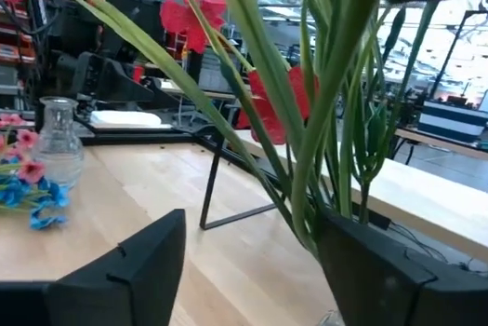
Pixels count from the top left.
The depth of the vase located at <58, 150> is 44.2 cm.
Measured sideways from the fingers, the position of the vase located at <58, 150> is 24.8 cm to the left.
